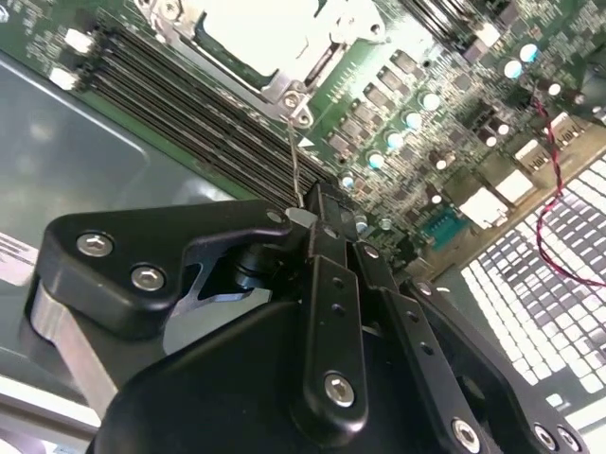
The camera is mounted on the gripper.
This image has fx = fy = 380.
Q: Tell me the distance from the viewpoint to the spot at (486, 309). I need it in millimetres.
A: 190
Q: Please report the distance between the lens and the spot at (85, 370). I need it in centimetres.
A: 6.7
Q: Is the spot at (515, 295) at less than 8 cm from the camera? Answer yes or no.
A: no
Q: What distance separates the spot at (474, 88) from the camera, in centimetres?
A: 20.0
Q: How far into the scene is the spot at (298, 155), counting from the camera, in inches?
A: 8.6
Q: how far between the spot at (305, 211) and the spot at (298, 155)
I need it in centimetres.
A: 8.5
